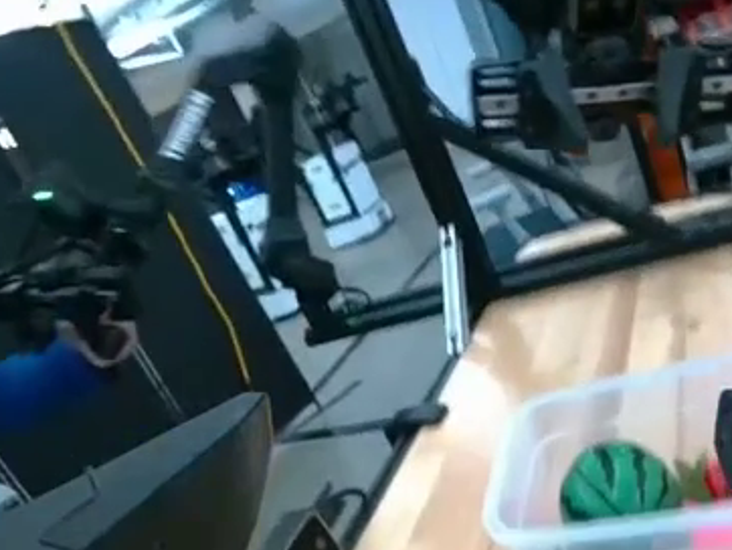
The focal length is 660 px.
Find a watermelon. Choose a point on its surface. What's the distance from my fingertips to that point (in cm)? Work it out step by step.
Where the fingertips would meet: at (492, 417), depth ≈ 10.9 cm
Watermelon: at (621, 484), depth ≈ 32.4 cm
Forward = object depth − fingertip depth = 32.4 − 10.9 = 21.5 cm
Right of the fingertips ≈ 8.5 cm
Down from the fingertips ≈ 7.0 cm
Distance = √(forward² + right² + down²) = √(21.5² + 8.5² + 7.0²) = 24.2 cm
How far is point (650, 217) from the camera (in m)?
0.71
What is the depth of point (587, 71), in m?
0.43
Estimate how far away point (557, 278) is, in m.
0.75
